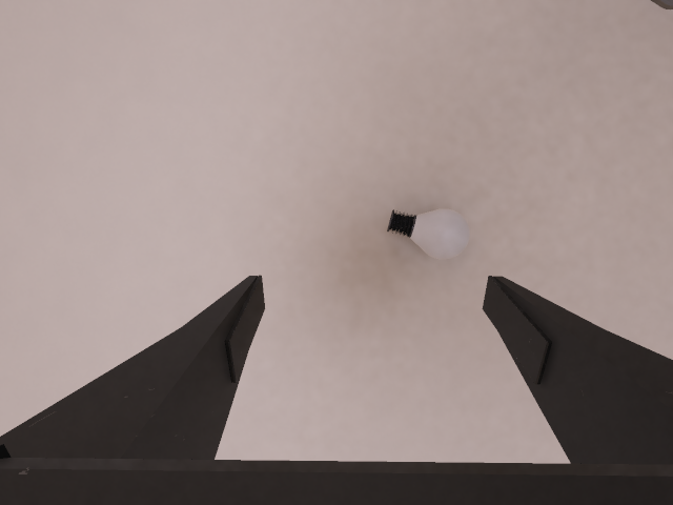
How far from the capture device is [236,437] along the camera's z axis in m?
0.23

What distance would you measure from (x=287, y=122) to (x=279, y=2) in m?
0.08

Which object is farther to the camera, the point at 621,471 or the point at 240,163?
the point at 240,163

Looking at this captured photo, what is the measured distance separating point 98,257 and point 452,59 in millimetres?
270

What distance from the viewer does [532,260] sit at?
204 mm

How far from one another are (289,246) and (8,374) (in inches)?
9.30

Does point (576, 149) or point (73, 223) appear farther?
point (73, 223)

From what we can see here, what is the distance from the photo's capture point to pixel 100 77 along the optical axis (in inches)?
9.23

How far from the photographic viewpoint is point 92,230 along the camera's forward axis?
0.788ft

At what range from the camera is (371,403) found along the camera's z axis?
0.22 metres

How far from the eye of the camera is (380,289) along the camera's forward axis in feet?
0.71

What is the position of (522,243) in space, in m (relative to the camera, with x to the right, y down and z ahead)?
(0.112, -0.005, 0.204)

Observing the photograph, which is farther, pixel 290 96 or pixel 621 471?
pixel 290 96

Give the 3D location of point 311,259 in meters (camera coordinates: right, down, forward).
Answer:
(-0.016, 0.004, 0.221)

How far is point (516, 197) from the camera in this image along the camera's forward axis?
0.667ft

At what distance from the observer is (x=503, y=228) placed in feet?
0.67

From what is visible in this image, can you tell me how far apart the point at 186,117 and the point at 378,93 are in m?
0.13

